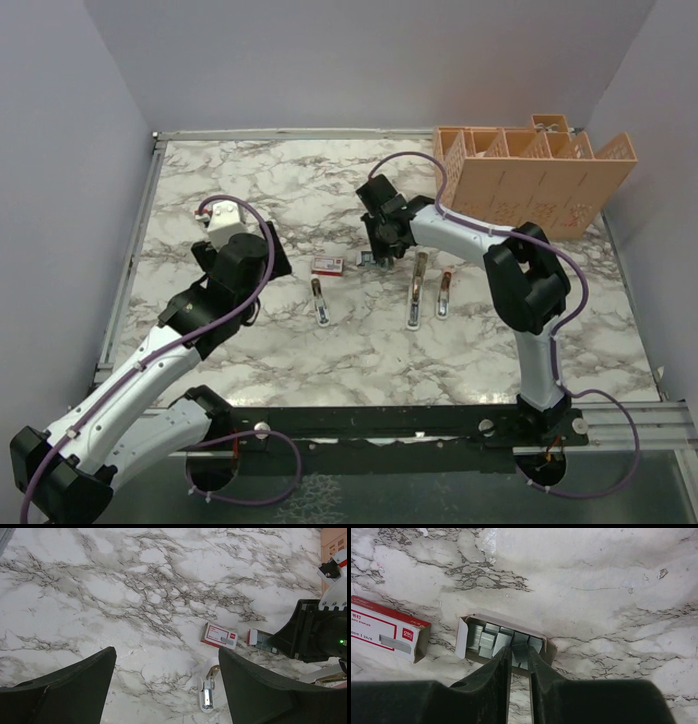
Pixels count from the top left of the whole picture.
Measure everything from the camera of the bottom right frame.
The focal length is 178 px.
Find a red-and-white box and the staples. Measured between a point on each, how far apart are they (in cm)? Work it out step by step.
Red-and-white box: at (385, 632), depth ≈ 14.7 cm
Staples: at (494, 638), depth ≈ 14.6 cm
Gap in the image plane ≈ 9.1 cm
Depth gap = 14.7 - 14.6 = 0.1 cm
Total distance = √(gap in the image plane² + depth gap²) = √(9.1² + 0.1²) = 9.1 cm
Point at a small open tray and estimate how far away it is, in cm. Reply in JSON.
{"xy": [461, 638], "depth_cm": 14.2}
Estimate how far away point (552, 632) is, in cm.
15.8
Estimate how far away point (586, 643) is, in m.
0.16
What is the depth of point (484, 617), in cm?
15.5
